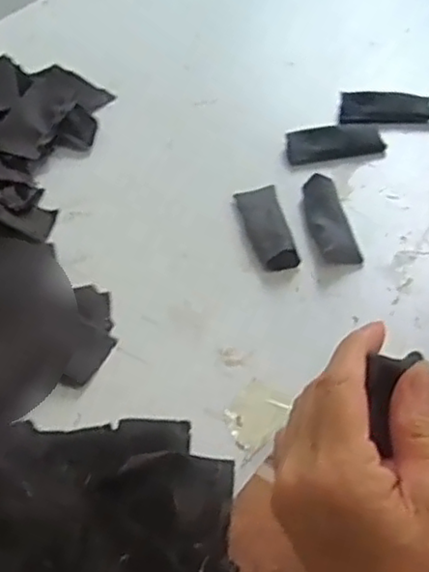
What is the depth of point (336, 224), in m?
0.638
